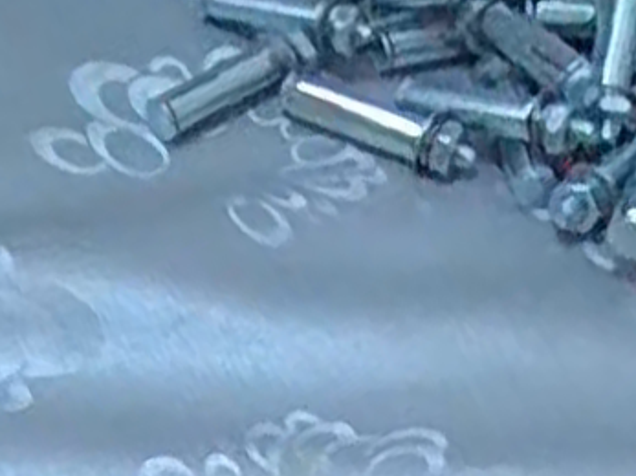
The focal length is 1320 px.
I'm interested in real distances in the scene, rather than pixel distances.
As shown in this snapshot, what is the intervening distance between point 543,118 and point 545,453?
0.310ft

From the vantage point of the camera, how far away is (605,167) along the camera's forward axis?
0.34 m

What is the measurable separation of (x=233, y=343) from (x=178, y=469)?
36 millimetres

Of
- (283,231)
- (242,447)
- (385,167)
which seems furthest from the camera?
(385,167)

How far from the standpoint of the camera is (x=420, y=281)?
0.33 metres

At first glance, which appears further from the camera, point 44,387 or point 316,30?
point 316,30

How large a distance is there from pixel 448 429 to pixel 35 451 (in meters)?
0.09

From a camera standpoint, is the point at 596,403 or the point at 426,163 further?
the point at 426,163

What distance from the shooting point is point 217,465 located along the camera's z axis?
0.28 m

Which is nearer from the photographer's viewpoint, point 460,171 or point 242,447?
point 242,447

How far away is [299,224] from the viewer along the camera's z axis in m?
0.33

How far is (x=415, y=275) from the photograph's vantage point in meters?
0.33

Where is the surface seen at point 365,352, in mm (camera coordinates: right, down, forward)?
(11, 27, 306)

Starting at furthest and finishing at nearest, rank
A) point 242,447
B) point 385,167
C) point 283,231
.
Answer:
point 385,167, point 283,231, point 242,447

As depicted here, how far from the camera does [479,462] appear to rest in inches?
11.25

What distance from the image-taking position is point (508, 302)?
0.33 metres

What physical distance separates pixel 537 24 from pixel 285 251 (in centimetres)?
11.3

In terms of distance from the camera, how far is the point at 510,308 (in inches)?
12.84

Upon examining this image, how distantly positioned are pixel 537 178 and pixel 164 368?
0.12 meters

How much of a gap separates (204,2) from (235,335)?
13.1cm

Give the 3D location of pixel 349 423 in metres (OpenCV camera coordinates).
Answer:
(0.007, 0.041, 0.289)

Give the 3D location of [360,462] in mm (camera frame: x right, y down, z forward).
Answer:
(9, 48, 280)

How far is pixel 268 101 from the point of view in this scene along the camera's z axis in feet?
1.20
